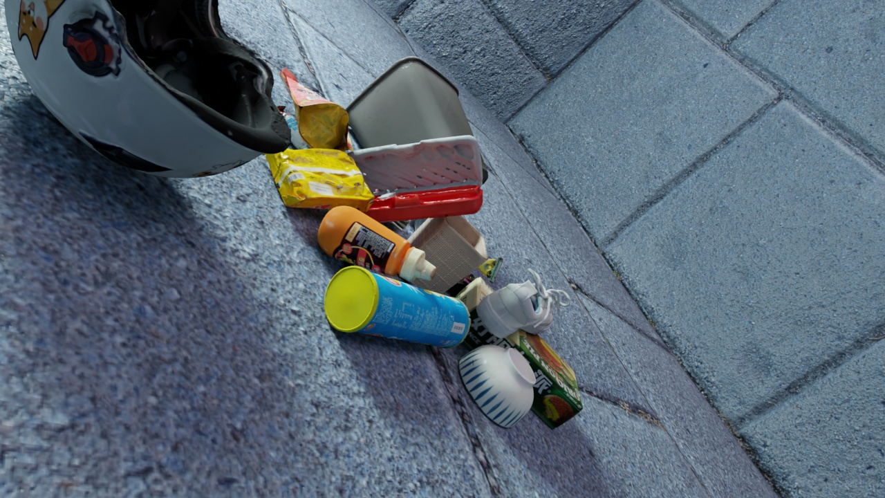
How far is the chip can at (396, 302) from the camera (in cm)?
75.9
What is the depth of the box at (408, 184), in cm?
88.8
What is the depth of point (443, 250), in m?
0.898
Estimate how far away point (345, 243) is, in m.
0.824
